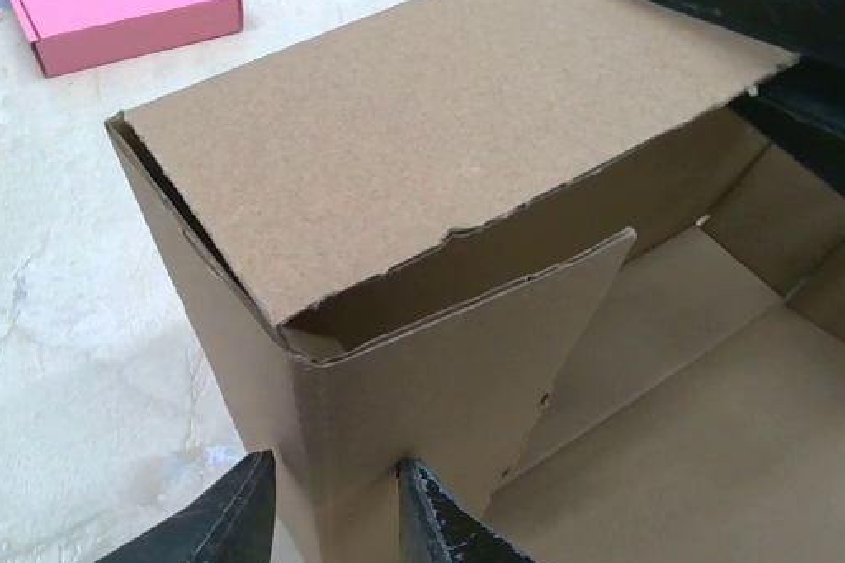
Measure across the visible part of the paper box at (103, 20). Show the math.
Real size ≈ 12.9 cm
Opposite edges: (20, 20), (241, 20)
Apparent size = 241 − 20 = 221 px
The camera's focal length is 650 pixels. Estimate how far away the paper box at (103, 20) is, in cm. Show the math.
Distance from the camera = focal length × real size ÷ apparent size = 650 × 12.9 ÷ 221 = 37.9 cm
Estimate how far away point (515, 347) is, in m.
0.14
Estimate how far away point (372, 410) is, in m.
0.12
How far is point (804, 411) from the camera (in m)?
0.27
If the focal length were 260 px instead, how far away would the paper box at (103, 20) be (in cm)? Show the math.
Distance from the camera = focal length × real size ÷ apparent size = 260 × 12.9 ÷ 221 = 15.2 cm
